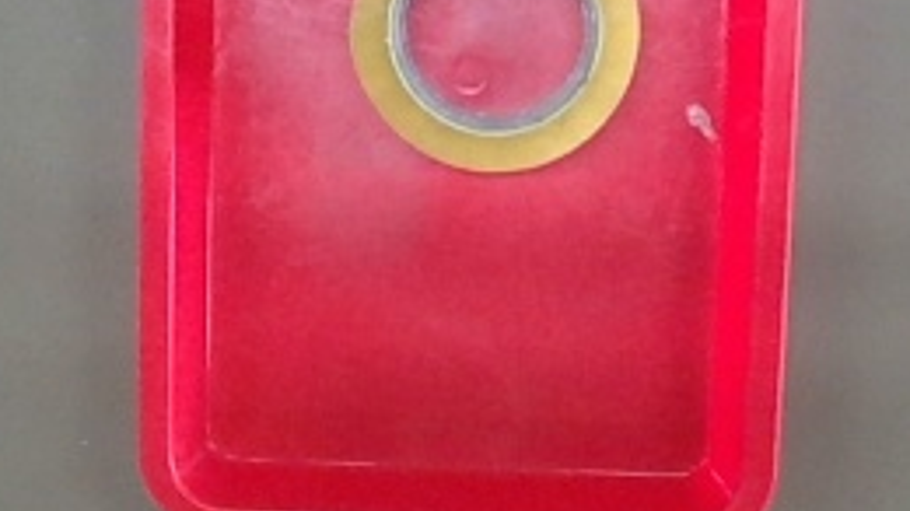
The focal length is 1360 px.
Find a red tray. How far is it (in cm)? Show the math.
Pixel: (488, 327)
Edge pixels: (144, 128), (791, 150)
Size in the image = √((791 - 144)² + (150 - 128)²) = 647 px
True size ≈ 26.3 cm
Distance from the camera = focal length · true size / size in the image = 1360 · 26.3 / 647 = 55.3 cm
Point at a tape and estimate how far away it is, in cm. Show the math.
Pixel: (470, 141)
Edge pixels: (351, 29), (638, 29)
Size in the image = 638 - 351 = 287 px
True size ≈ 11.1 cm
Distance from the camera = focal length · true size / size in the image = 1360 · 11.1 / 287 = 52.6 cm
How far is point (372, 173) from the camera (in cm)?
58.0
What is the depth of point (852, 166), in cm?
57.6
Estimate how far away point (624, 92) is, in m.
0.57
